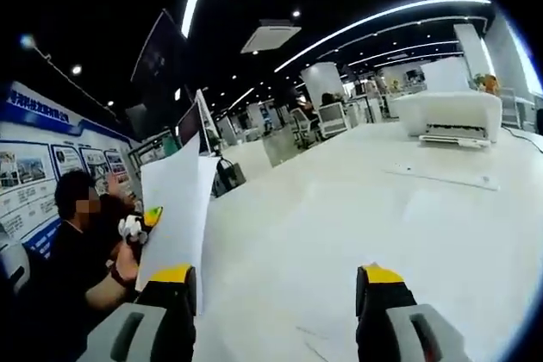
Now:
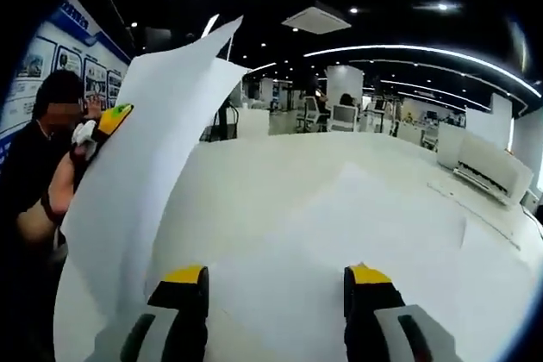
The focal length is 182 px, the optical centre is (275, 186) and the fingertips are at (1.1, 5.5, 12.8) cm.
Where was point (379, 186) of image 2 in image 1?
[335, 192]
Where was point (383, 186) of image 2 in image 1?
[339, 191]
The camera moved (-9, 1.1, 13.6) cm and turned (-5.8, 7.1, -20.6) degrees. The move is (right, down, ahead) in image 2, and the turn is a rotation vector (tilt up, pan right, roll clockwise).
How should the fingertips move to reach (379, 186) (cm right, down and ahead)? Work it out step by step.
Match in image 1: (335, 192)
Lens distortion: too large to triangulate
Depth by eye ≈ 25.7 cm
Right of the camera ≈ 16.7 cm
Down from the camera ≈ 0.0 cm
Offset = (right, down, depth) − fingertips = (16.7, 0.0, 25.7) − (1.1, 5.5, 12.8) = (15.6, -5.5, 12.9) cm
Would closing now pinch that exact spot? no
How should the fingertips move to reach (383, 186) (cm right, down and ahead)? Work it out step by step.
Match in image 1: (339, 191)
Lens distortion: too large to triangulate
Depth by eye ≈ 25.8 cm
Right of the camera ≈ 17.7 cm
Down from the camera ≈ 0.0 cm
Offset = (right, down, depth) − fingertips = (17.7, 0.0, 25.8) − (1.1, 5.5, 12.8) = (16.6, -5.5, 13.0) cm
Would closing now pinch that exact spot? no
